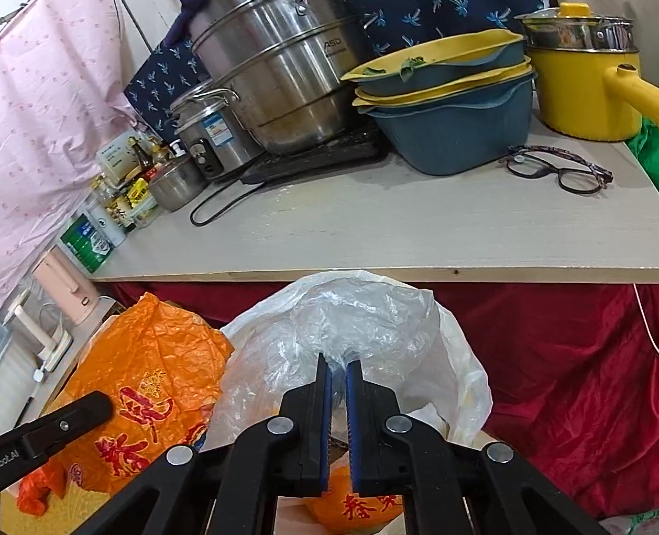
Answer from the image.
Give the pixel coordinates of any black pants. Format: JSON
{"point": null}

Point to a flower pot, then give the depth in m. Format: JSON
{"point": null, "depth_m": null}

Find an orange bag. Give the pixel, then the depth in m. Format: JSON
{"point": [148, 375], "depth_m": 0.164}

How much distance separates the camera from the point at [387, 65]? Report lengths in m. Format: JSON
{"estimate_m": 0.412}

